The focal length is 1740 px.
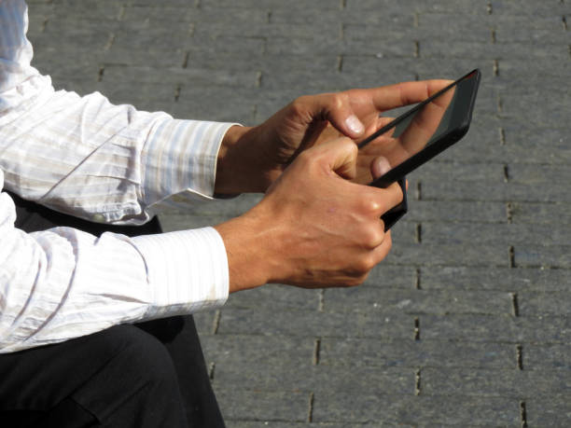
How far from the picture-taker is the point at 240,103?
8.39 meters

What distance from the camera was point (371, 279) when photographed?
666cm

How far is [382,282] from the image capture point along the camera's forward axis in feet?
21.8

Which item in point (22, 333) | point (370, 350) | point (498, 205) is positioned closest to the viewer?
point (22, 333)

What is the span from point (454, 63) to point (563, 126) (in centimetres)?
95

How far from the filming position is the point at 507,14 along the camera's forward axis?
947 centimetres

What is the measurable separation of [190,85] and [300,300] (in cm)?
240

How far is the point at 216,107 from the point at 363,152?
456 centimetres

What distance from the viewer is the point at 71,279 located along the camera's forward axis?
3031 millimetres

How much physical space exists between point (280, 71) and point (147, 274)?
572 centimetres

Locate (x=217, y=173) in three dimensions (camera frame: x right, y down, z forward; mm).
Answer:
(-160, -95, 4133)

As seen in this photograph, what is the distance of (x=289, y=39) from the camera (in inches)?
363

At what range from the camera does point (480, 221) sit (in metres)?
7.09

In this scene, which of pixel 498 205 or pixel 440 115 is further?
pixel 498 205

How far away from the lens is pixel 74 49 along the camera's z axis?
362 inches

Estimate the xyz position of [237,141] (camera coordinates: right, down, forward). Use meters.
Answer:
(-0.11, -0.17, 4.10)

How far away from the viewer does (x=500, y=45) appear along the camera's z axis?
29.5ft

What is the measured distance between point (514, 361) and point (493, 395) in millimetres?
276

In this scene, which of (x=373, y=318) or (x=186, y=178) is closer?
(x=186, y=178)

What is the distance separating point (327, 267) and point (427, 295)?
10.6 ft

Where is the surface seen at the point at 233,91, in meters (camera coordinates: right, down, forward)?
(-0.25, -0.60, 8.55)

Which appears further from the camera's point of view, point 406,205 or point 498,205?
point 498,205

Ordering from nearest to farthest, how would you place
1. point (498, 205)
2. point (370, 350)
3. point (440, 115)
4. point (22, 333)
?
point (22, 333) < point (440, 115) < point (370, 350) < point (498, 205)
